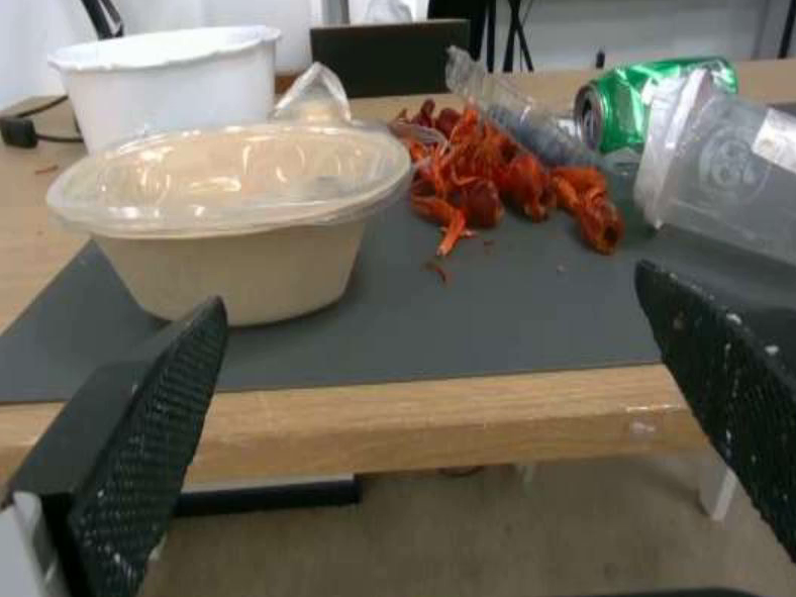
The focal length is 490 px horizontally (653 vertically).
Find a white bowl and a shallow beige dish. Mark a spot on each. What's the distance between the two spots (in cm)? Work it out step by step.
White bowl: at (176, 79), depth ≈ 43.3 cm
Shallow beige dish: at (246, 215), depth ≈ 23.0 cm
Gap in the image plane ≈ 15.8 cm
Depth gap = 43.3 − 23.0 = 20.3 cm
Distance = √(gap in the image plane² + depth gap²) = √(15.8² + 20.3²) = 25.7 cm
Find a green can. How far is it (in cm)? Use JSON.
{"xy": [610, 112], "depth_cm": 45.3}
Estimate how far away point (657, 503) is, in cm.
114.0
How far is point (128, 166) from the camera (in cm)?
32.4
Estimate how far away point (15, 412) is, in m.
0.250
